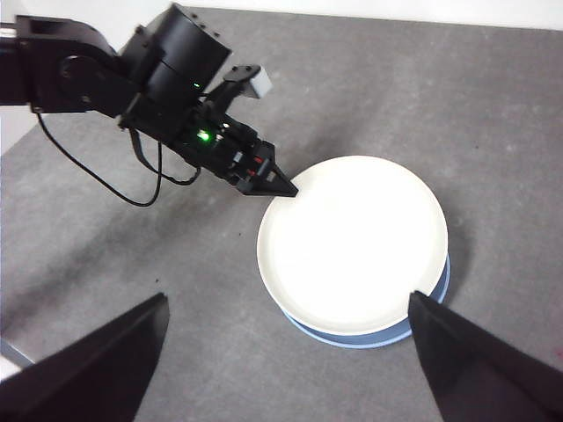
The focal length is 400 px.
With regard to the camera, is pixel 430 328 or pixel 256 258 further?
pixel 256 258

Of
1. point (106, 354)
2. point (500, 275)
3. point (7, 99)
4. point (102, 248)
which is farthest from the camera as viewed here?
point (102, 248)

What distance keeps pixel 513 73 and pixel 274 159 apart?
428mm

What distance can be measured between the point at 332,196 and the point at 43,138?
2.011 feet

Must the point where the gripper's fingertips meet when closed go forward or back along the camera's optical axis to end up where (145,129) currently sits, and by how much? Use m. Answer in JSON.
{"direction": "forward", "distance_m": 0.232}

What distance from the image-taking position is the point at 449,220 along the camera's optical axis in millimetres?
480

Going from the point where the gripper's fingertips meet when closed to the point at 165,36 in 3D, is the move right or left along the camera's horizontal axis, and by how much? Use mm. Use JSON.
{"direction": "left", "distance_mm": 101}

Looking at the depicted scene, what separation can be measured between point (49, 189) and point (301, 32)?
1.796 ft

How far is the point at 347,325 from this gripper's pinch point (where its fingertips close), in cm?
29.0

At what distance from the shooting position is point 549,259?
16.85 inches

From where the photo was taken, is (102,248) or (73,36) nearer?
(73,36)

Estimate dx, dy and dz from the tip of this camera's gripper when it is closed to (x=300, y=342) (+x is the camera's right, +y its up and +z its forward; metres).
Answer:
(0.012, -0.114, 0.305)

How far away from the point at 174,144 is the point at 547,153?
0.46 meters

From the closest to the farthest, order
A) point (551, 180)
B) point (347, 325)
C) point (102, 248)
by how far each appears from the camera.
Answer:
point (347, 325) < point (551, 180) < point (102, 248)

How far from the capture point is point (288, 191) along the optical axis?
0.46 metres

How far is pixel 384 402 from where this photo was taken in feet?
1.25

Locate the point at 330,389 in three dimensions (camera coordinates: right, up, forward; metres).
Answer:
(0.042, -0.179, 0.396)

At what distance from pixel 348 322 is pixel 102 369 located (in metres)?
0.34

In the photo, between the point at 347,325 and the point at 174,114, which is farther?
the point at 347,325

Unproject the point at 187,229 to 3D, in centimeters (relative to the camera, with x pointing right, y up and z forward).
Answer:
(-14.0, -2.8, 55.3)

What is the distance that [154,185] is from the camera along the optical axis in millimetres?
621

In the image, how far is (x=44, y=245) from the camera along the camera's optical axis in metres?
0.60

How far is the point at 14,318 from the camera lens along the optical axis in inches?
20.80

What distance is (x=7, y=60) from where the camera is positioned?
28.7 cm

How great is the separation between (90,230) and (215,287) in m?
0.24

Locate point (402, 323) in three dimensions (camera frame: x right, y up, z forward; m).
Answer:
(0.114, -0.114, 0.398)

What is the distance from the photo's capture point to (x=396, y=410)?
0.37 meters
